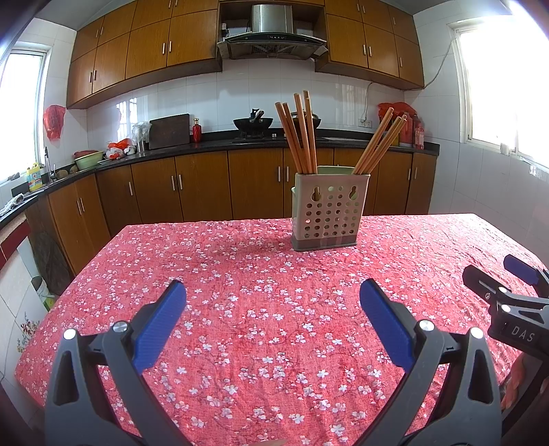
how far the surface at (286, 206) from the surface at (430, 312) Approximately 1390 millimeters.
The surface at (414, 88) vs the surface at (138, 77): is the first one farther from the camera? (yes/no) Yes.
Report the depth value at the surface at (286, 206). Approximately 1581 millimeters.
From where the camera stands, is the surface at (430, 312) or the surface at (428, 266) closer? The surface at (430, 312).
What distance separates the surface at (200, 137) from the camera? Approximately 1724 millimeters.
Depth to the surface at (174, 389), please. Approximately 144 millimeters.
